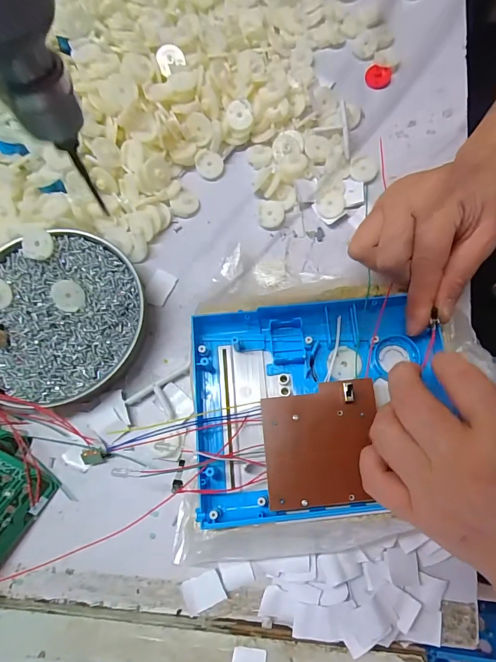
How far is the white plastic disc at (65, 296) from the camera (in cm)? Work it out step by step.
Opposite edges: (50, 296), (85, 296)
True size ~ 2.7 cm
Size in the image = 85 - 50 = 35 px
Focal length ~ 370 px
Depth = focal length * true size / size in the image = 370 * 2.7 / 35 = 28.5 cm
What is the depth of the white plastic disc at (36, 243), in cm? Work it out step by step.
Opposite edges: (21, 245), (54, 245)
True size ~ 2.5 cm
Size in the image = 54 - 21 = 33 px
Depth = focal length * true size / size in the image = 370 * 2.5 / 33 = 28.0 cm
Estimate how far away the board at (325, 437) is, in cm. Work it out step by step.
Opposite edges: (321, 383), (321, 507)
True size ~ 7.7 cm
Size in the image = 507 - 383 = 124 px
Depth = focal length * true size / size in the image = 370 * 7.7 / 124 = 23.0 cm
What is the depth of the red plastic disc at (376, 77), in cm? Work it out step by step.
Opposite edges: (364, 77), (392, 77)
True size ~ 2.6 cm
Size in the image = 392 - 364 = 28 px
Depth = focal length * true size / size in the image = 370 * 2.6 / 28 = 34.4 cm
